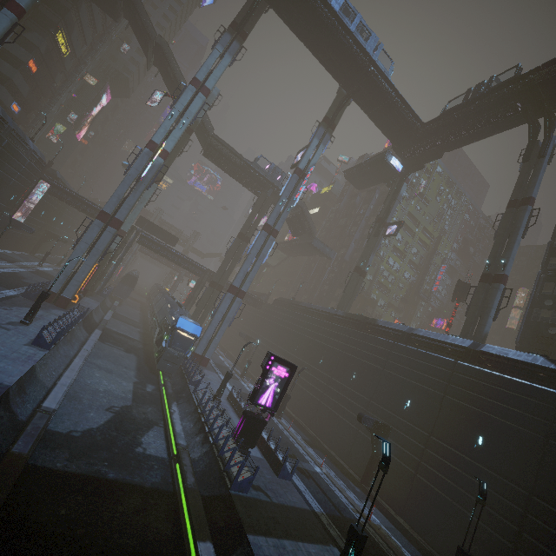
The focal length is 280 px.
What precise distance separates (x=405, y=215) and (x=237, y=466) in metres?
62.1

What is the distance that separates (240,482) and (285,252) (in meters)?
58.1

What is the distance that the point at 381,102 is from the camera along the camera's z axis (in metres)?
37.6

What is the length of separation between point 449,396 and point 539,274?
59.7 ft

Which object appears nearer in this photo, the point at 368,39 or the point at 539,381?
the point at 539,381

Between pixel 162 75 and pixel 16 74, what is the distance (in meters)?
19.1

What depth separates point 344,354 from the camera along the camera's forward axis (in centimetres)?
3159

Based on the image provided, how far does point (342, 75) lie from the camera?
3678 centimetres

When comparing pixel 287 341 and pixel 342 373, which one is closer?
pixel 342 373

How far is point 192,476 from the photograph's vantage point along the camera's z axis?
13.0 m

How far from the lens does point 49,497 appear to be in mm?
9398

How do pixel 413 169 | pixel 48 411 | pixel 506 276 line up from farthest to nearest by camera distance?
pixel 413 169, pixel 506 276, pixel 48 411

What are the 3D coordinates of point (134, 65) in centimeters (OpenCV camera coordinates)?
(-3501, -5172, 6769)

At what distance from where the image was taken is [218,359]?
42.7 meters

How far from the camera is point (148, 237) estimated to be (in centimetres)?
4575

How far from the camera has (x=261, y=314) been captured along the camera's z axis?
54188mm

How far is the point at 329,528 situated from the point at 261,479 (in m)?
4.01

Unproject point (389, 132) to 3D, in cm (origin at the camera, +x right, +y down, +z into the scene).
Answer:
(1661, -2166, 4138)

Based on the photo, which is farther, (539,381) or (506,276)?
(506,276)

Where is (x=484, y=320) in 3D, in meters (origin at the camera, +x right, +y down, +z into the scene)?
(19.20, 3.92, 25.88)

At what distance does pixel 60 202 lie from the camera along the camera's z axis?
1928 inches

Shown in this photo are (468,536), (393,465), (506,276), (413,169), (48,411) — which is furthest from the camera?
(413,169)

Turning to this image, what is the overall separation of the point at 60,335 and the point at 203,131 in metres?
37.1
